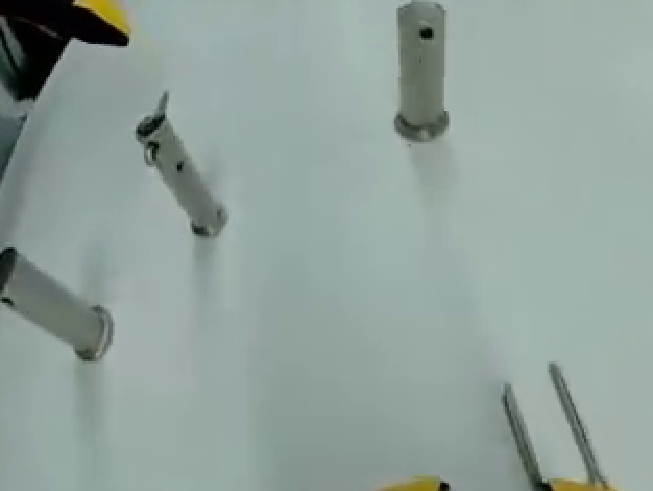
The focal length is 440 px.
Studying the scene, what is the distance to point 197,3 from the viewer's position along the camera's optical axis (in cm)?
34.4

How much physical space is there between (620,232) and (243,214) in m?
0.17

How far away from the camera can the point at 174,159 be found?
0.16 meters

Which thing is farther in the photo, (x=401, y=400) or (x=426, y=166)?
(x=426, y=166)

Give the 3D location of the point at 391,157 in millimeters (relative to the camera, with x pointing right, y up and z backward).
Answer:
(28, 40, -200)

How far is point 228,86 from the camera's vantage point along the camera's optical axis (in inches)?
10.12

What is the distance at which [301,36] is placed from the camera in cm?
27.2

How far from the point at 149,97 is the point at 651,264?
0.30 m

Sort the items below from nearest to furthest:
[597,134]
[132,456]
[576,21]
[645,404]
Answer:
[645,404] → [132,456] → [597,134] → [576,21]

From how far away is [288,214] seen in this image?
195 mm

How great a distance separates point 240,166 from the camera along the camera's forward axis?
0.712 feet

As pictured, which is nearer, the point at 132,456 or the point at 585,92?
the point at 132,456

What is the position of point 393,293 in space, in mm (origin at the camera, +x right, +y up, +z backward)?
(25, -18, -165)

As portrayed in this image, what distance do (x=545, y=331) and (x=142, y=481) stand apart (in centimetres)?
16.7

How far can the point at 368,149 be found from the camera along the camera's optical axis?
0.674ft

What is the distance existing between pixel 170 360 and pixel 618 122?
24.1 cm

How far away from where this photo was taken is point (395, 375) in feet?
0.49

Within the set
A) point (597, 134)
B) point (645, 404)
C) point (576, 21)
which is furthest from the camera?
point (576, 21)

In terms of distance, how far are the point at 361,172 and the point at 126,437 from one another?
15.3 cm

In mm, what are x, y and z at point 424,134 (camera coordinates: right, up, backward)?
(44, 52, -200)

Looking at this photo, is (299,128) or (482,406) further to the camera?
(299,128)

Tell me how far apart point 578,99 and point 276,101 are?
0.537ft

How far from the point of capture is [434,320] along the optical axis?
0.511ft
